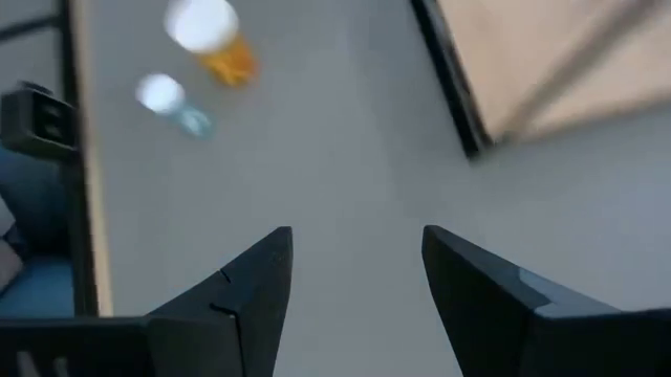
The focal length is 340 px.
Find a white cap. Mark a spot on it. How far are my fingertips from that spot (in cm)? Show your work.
Where the fingertips would meet: pixel (363, 247), depth: about 10.9 cm
White cap: pixel (159, 92), depth: about 23.1 cm
Forward = object depth - fingertip depth = 23.1 - 10.9 = 12.2 cm
Right of the fingertips: about -12.6 cm
Down from the fingertips: about -8.4 cm
Total distance = sqrt(forward^2 + right^2 + down^2) = sqrt(12.2^2 + (-12.6)^2 + (-8.4)^2) = 19.4 cm
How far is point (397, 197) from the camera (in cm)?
26.5
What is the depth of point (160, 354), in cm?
3.6
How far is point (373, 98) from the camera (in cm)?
28.3
